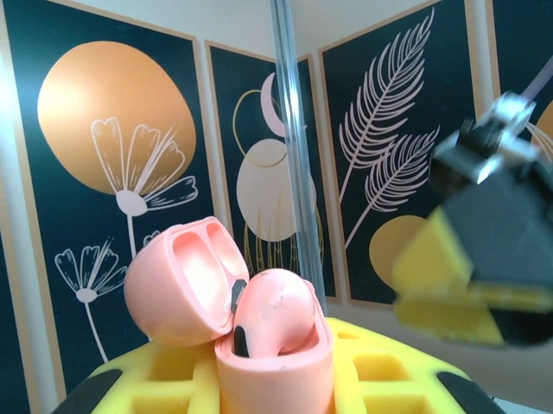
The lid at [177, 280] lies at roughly 6cm from the camera.
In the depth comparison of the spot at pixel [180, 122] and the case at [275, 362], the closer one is the case at [275, 362].
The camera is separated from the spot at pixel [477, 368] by 67cm.
